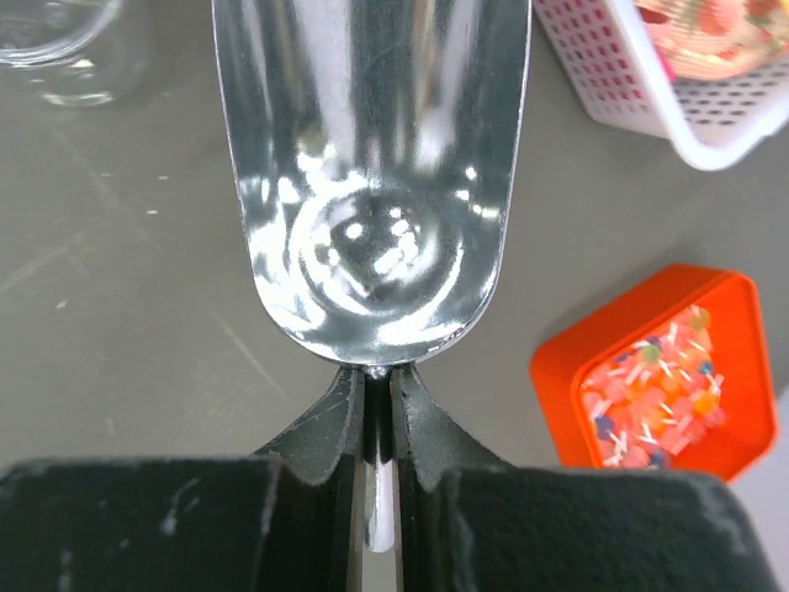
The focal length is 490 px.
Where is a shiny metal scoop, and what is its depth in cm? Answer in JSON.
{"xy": [374, 110], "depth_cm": 10.5}
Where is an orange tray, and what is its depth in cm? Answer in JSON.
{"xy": [562, 360], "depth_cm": 36.5}
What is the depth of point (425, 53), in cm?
10.0
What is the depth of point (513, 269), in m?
0.371
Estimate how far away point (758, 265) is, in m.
0.470
